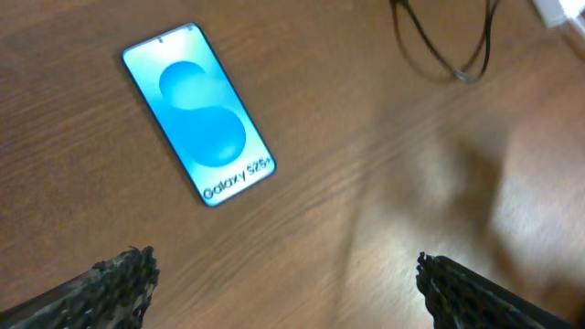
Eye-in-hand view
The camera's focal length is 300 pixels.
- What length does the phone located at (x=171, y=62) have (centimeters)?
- 15.7 centimeters
